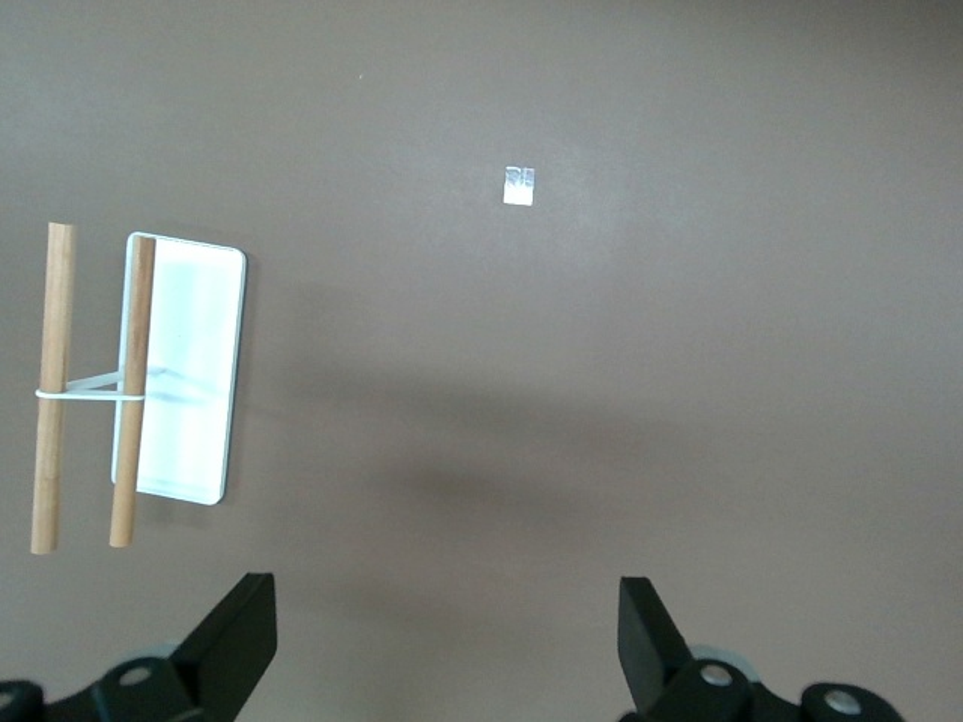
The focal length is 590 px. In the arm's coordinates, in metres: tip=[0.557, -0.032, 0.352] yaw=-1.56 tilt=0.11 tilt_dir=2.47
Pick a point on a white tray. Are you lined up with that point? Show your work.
White tray: pixel (187, 367)
Where the gripper would land: (503, 367)
Error right in the picture ≈ -0.285 m
Error up in the picture ≈ 0.004 m
Picture right, in the arm's axes = (cos(yaw), sin(yaw)) = (cos(-1.56), sin(-1.56)) = (0.011, -1.000)
Picture up, in the arm's axes = (-sin(yaw), cos(yaw)) = (1.000, 0.011)
Move = error right × picture right + error up × picture up = -0.285 × (0.011, -1.000) + 0.004 × (1.000, 0.011) = (0.001, 0.285) m
Goal = tip + move = (0.557, -0.032) + (0.001, 0.285) = (0.558, 0.253) m
Distance to move = √(0.001² + 0.285²) = 0.285 m
Lined up (within 0.02 m)? 0.285 ≥ 0.02, so no
